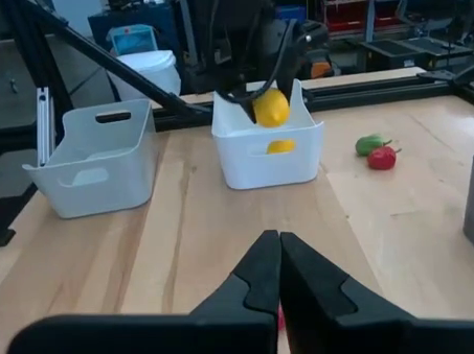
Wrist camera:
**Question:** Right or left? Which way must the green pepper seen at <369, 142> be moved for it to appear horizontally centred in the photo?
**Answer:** left

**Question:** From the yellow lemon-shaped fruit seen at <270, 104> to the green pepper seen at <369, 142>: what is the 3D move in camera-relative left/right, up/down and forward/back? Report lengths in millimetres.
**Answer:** right: 140 mm, down: 44 mm, forward: 32 mm

